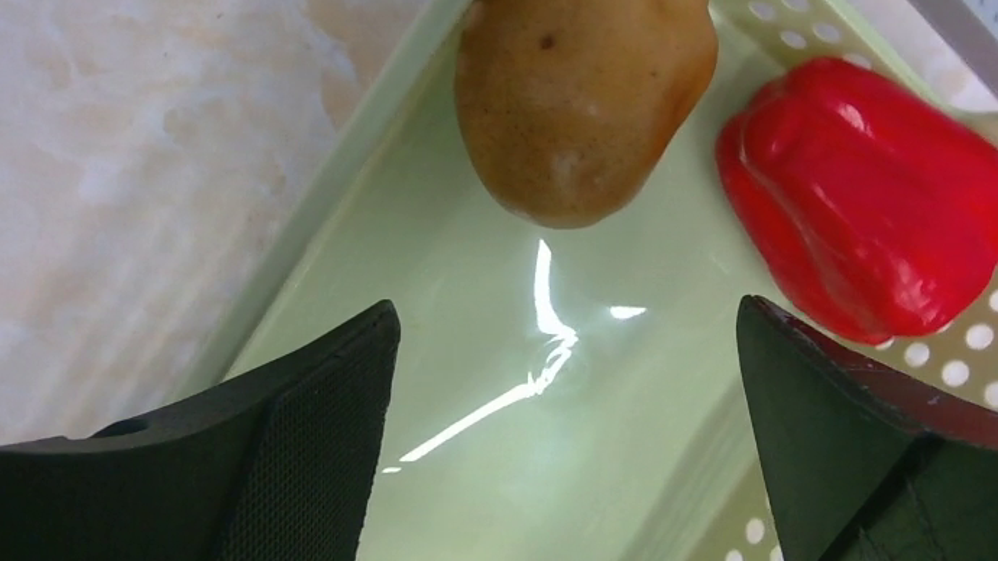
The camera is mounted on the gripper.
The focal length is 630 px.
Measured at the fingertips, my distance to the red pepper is 95 mm.
